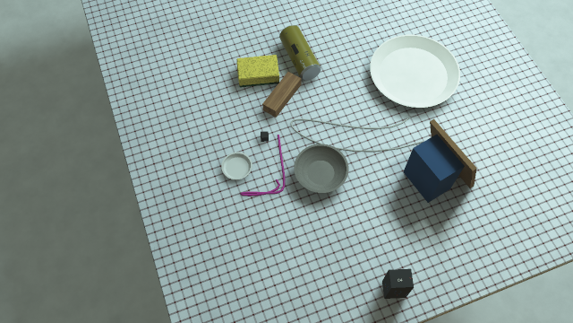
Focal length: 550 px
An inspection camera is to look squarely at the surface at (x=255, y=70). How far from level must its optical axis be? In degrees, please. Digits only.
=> 90
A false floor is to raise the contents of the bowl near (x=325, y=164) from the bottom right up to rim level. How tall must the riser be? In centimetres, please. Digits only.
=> 2.2
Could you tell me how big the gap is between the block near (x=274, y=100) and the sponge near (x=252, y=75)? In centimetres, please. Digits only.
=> 1.0
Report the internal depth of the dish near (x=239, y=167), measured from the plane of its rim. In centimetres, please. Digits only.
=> 0.8
